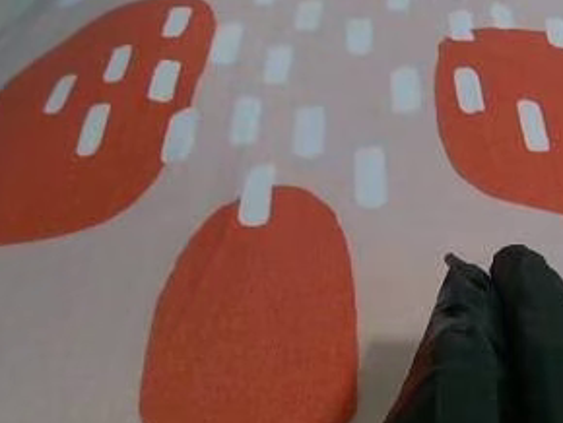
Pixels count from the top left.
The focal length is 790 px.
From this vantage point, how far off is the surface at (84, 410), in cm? The surface at (84, 410) has a depth from the camera of 13.8 cm.
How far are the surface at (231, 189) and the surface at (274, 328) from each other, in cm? The Euclidean distance from the surface at (231, 189) to the surface at (274, 328) measures 3.8 cm.
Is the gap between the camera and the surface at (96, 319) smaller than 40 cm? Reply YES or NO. YES
